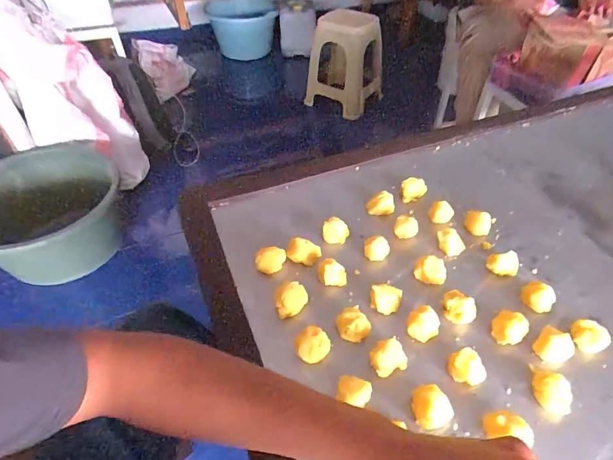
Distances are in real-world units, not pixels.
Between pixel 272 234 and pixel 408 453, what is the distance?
0.989 ft

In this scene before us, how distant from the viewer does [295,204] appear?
1.634 ft

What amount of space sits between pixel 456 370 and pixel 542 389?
0.079 m

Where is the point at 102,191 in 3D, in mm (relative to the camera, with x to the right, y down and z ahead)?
(-720, -136, 1398)

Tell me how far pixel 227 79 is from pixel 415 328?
7.347 ft

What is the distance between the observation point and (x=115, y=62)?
61.01 inches

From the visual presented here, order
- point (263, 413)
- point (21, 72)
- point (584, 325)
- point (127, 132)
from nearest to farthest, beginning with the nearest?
point (263, 413), point (584, 325), point (21, 72), point (127, 132)

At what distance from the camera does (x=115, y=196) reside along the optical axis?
139.6 cm

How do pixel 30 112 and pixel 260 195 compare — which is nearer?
pixel 260 195

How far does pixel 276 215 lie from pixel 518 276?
307mm

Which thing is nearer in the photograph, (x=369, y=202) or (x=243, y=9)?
(x=369, y=202)

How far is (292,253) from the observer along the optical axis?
1.471 feet

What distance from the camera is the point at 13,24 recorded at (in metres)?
1.132

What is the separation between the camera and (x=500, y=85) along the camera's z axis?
45.40 inches

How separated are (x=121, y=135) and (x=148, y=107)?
0.228 m

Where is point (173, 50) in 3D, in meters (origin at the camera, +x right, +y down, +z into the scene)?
(-0.661, -0.901, 1.955)

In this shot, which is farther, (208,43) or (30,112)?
(208,43)

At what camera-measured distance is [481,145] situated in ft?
1.965

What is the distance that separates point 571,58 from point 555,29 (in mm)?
96

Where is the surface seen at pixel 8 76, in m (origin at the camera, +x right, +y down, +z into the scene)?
(-0.908, -0.471, 1.231)

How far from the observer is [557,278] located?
43.5 centimetres

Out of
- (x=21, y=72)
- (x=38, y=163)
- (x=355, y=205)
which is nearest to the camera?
(x=355, y=205)

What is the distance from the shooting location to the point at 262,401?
0.281 meters
